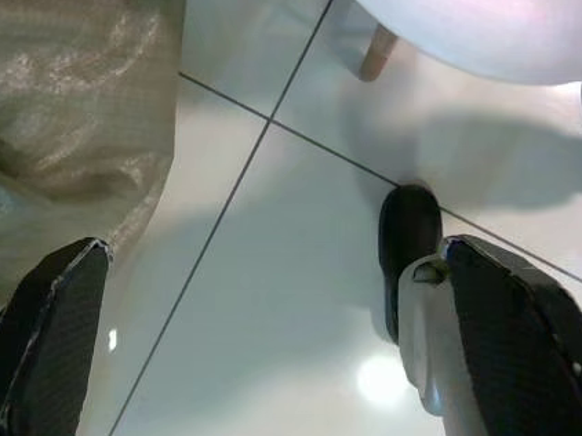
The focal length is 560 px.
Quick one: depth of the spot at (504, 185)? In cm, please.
The spot at (504, 185) appears at a camera distance of 61.8 cm.

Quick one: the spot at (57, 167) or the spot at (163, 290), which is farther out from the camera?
Of the spot at (163, 290) and the spot at (57, 167), the more remote from the camera is the spot at (163, 290).

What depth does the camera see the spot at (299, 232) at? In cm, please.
In camera coordinates, the spot at (299, 232) has a depth of 63.9 cm.

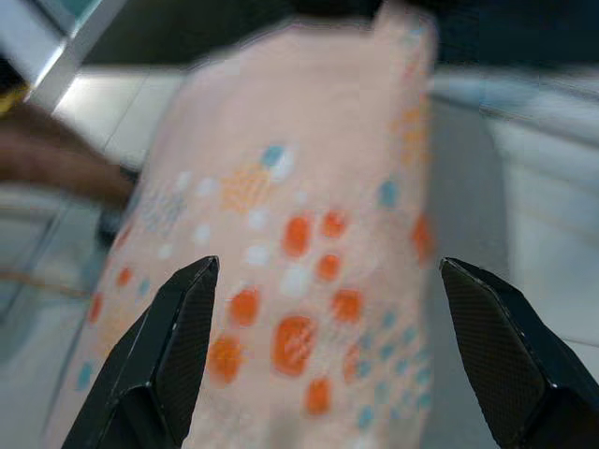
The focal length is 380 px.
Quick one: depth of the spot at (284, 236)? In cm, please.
The spot at (284, 236) appears at a camera distance of 27.4 cm.

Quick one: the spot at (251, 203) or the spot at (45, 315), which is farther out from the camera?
Of the spot at (45, 315) and the spot at (251, 203), the more remote from the camera is the spot at (45, 315).

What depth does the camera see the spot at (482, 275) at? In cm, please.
In camera coordinates, the spot at (482, 275) has a depth of 9.4 cm.

